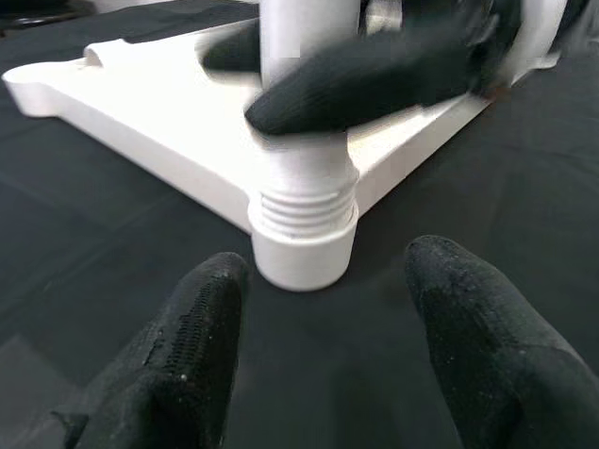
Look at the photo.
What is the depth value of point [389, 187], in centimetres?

around 25 centimetres

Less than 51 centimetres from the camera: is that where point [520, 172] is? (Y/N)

Y

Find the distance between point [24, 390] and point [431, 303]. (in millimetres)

around 164 millimetres

